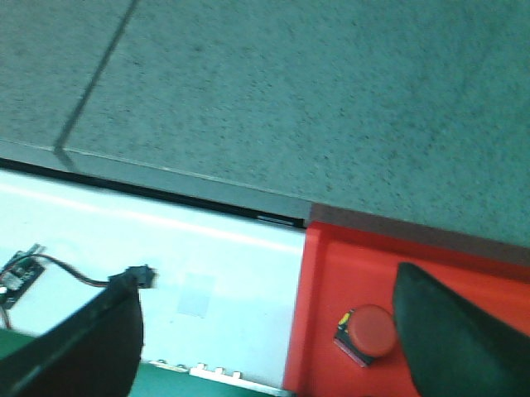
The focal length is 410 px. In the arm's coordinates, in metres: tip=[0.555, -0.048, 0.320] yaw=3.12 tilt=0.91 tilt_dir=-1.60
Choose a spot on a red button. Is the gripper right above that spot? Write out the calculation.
Red button: at (373, 332)
Where the gripper would land: (269, 382)
Error right in the picture: about 0.079 m
Error up in the picture: about 0.035 m
Picture right, in the arm's axes = (cos(yaw), sin(yaw)) = (cos(3.12), sin(3.12)) = (-1.000, 0.022)
Picture up, in the arm's axes = (-sin(yaw), cos(yaw)) = (-0.022, -1.000)
Move = error right * picture right + error up * picture up = 0.079 * (-1.000, 0.022) + 0.035 * (-0.022, -1.000) = (-0.080, -0.033) m
Goal = tip + move = (0.555, -0.048) + (-0.080, -0.033) = (0.475, -0.081) m
Length of the move = sqrt((-0.080)^2 + (-0.033)^2) = 0.087 m
Lined up (within 0.02 m)? 0.087 >= 0.02, so no
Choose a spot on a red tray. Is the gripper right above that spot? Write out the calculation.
Red tray: at (350, 265)
Where the gripper would land: (269, 382)
Error right in the picture: about 0.085 m
Error up in the picture: about 0.116 m
Picture right, in the arm's axes = (cos(yaw), sin(yaw)) = (cos(3.12), sin(3.12)) = (-1.000, 0.022)
Picture up, in the arm's axes = (-sin(yaw), cos(yaw)) = (-0.022, -1.000)
Move = error right * picture right + error up * picture up = 0.085 * (-1.000, 0.022) + 0.116 * (-0.022, -1.000) = (-0.088, -0.114) m
Goal = tip + move = (0.555, -0.048) + (-0.088, -0.114) = (0.467, -0.162) m
Length of the move = sqrt((-0.088)^2 + (-0.114)^2) = 0.144 m
Lined up (within 0.02 m)? 0.144 >= 0.02, so no
